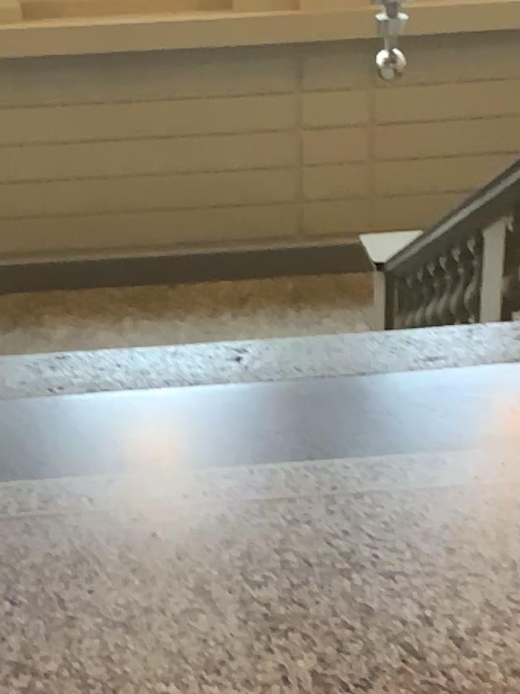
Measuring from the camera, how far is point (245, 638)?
2.56m

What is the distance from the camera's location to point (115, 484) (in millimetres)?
3211

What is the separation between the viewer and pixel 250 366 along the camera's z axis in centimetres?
393

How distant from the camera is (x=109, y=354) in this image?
13.3 ft

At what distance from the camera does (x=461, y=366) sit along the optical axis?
386cm

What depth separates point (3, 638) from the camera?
102 inches

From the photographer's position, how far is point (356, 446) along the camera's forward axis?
3380 millimetres

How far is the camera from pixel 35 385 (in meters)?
3.83

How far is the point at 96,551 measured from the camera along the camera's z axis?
9.51ft
